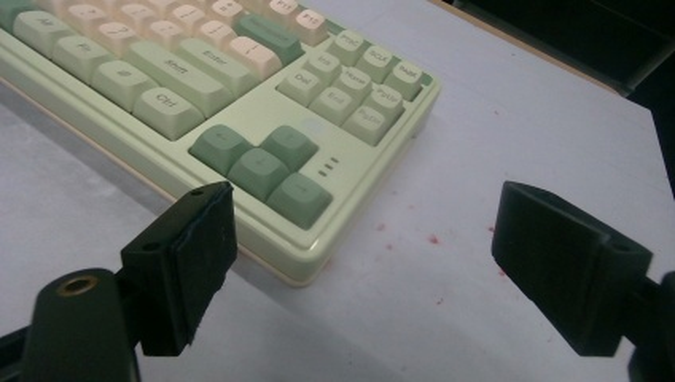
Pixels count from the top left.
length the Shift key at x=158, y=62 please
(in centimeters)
5.1 cm.
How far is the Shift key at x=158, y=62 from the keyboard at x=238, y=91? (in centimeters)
3.6 cm.
